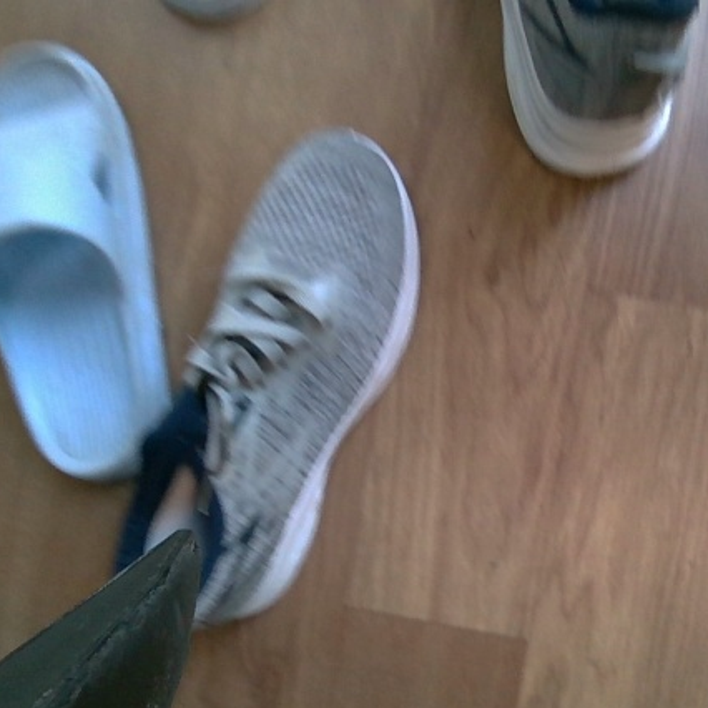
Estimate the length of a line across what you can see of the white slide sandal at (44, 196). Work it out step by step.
Physical span ~ 25.2 cm
Edges: (25, 44), (81, 477)
Apparent span = sqrt((81 - 25)**2 + (477 - 44)**2) = 437 px
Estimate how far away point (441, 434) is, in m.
0.375
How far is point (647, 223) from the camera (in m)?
0.365
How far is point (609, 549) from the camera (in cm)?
37.2
